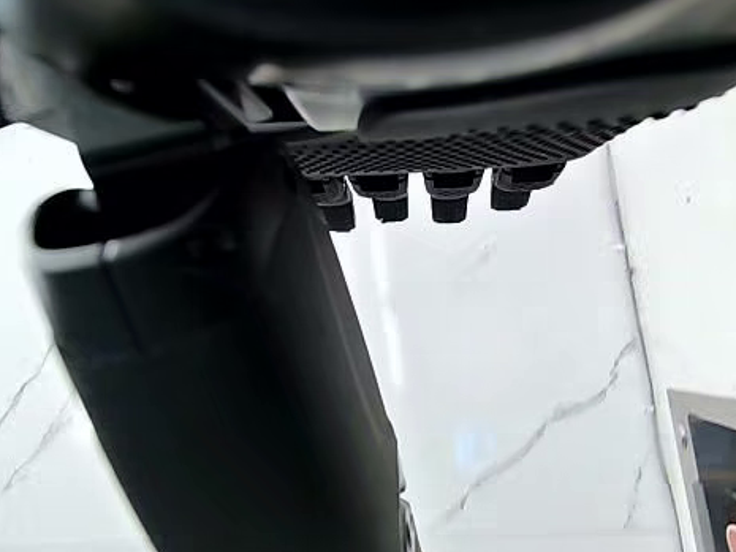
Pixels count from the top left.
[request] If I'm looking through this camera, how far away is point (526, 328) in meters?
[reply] Approximately 0.674 meters
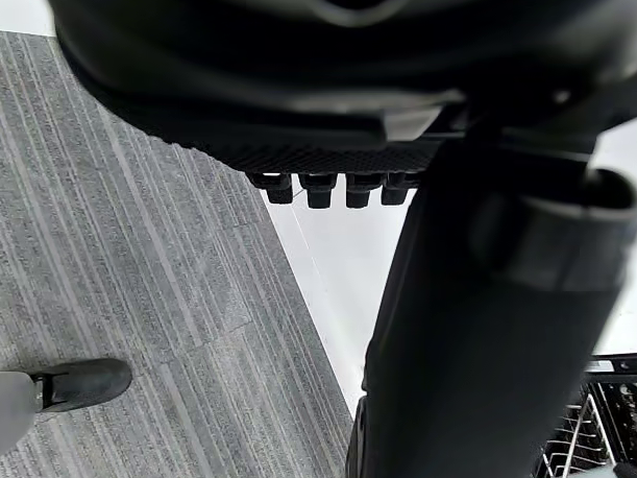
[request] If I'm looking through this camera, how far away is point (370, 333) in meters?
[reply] Approximately 0.693 meters
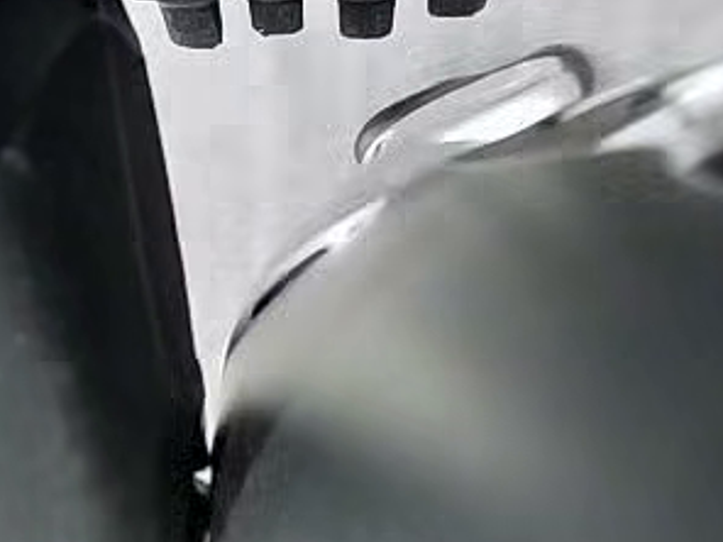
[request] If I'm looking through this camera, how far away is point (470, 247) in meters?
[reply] Approximately 0.086 meters
